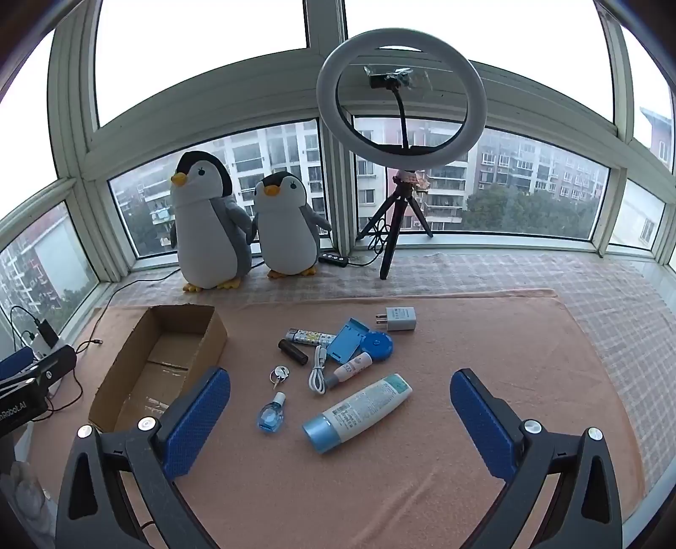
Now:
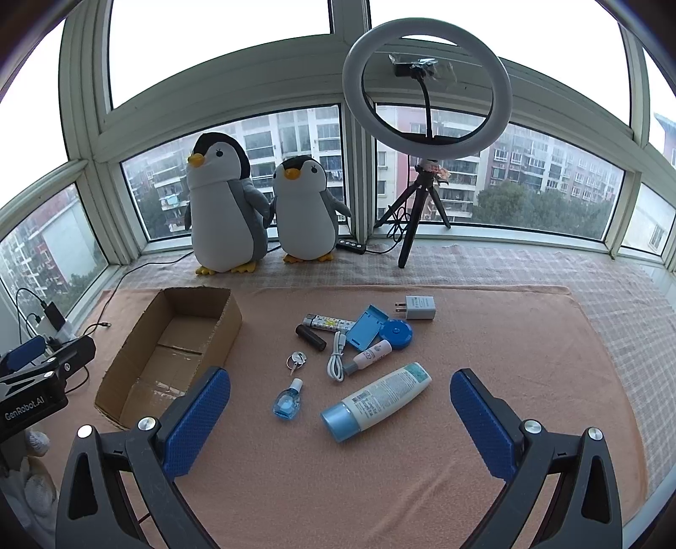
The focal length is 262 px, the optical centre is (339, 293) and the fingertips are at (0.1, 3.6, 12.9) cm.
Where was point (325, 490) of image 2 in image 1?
[307, 500]
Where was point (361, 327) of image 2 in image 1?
[341, 340]
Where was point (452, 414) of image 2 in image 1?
[435, 421]
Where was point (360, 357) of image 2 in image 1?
[340, 369]
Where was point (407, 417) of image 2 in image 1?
[388, 427]
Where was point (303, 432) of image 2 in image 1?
[286, 444]
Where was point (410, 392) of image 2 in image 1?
[389, 403]
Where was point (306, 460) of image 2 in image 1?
[289, 470]
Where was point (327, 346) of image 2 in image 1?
[308, 360]
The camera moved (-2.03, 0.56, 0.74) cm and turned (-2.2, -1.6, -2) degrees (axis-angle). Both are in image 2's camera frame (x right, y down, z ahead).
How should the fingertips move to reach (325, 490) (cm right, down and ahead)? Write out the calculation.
Match in image 1: (307, 500)
Lens distortion: too large to triangulate
Depth: about 22.3 cm
Right of the camera: about -1.5 cm
Down from the camera: about 21.4 cm
From the fingertips = (right, down, depth) - fingertips = (-1.5, 21.4, 22.3) - (0.1, 3.6, 12.9) = (-1.6, 17.8, 9.4) cm
Between the fingers? no
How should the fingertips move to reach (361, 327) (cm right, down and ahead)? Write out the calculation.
Match in image 1: (341, 340)
Lens distortion: small
With the camera's turn undone = (341, 340) rotated by (2.2, 1.6, 2) degrees = (347, 330)
Disparity in x = 347 - 361 = -14 px
Pixels from centre = 347 - 339 = 8 px
Depth = (focal length * move right - pixels from centre * move ahead) / disparity = (262 * (-2.03) - 8 * 0.74) / (-14) = (-531.86 - 5.92) / (-14) = -537.78 / (-14) = 38.4 cm
Right of the camera = (x - centre x) * depth / focal length = (361 - 339) * 38.4 / 262 = 3.2 cm
Down from the camera = (y - centre y) * depth / focal length = (327 - 293) * 38.4 / 262 = 5.0 cm
From the fingertips = (right, down, depth) - fingertips = (3.2, 5.0, 38.4) - (0.1, 3.6, 12.9) = (3.1, 1.4, 25.5) cm
Between the fingers? no
